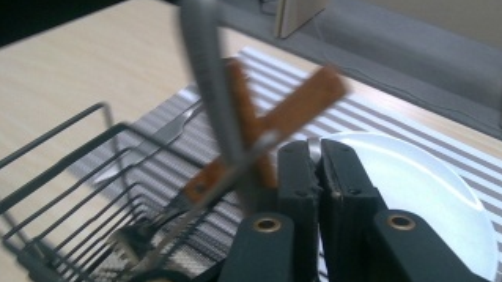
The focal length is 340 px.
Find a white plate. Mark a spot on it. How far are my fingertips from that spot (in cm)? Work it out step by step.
Where the fingertips would meet: at (308, 170), depth ~ 11.2 cm
White plate: at (422, 186), depth ~ 35.5 cm
Ahead = object depth - fingertip depth = 35.5 - 11.2 = 24.3 cm
Right of the fingertips ~ 13.8 cm
Down from the fingertips ~ 3.5 cm
Total distance = sqrt(ahead**2 + right**2 + down**2) = sqrt(24.3**2 + 13.8**2 + 3.5**2) = 28.2 cm
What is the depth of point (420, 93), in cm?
169.4
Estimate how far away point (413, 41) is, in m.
2.087
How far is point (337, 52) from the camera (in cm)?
184.8
